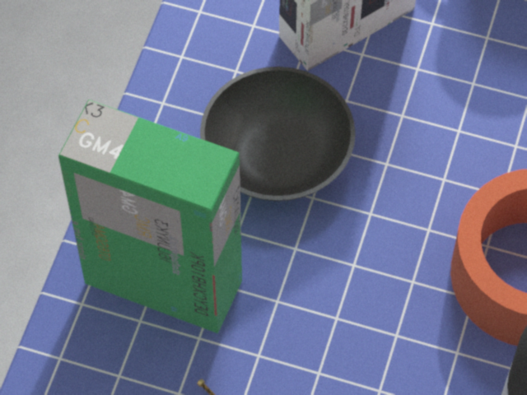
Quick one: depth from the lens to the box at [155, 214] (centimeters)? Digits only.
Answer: 98.7
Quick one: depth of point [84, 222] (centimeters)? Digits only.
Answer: 103.6
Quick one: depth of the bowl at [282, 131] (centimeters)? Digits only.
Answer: 116.9
